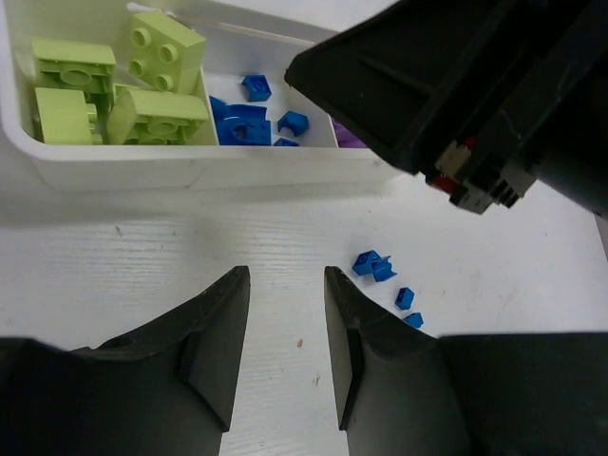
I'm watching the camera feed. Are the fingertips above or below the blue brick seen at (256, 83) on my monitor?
below

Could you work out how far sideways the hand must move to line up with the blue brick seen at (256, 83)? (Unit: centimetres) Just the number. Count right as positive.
-2.8

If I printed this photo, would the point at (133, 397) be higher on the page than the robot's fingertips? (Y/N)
N

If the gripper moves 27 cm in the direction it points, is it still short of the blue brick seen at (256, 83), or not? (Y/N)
N

